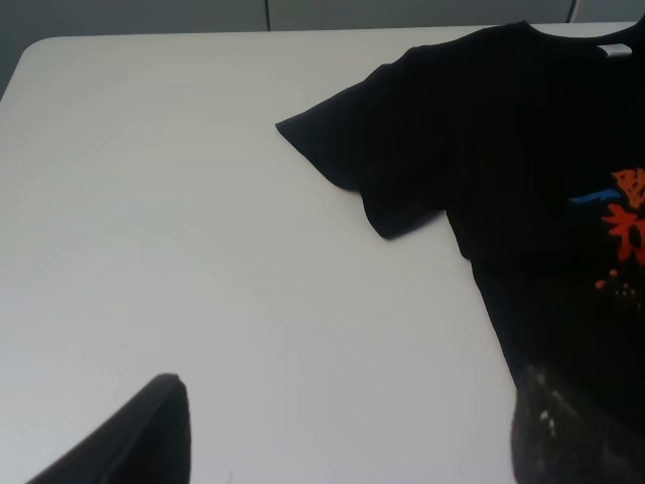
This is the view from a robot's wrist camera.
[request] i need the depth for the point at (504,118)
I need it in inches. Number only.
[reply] 22.3
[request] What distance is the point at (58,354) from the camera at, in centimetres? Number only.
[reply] 41.9
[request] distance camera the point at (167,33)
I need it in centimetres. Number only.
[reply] 70.8
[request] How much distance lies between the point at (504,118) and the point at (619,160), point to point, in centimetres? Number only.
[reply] 10.5
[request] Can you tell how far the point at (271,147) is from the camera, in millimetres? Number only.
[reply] 550
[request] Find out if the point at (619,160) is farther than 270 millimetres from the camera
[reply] yep
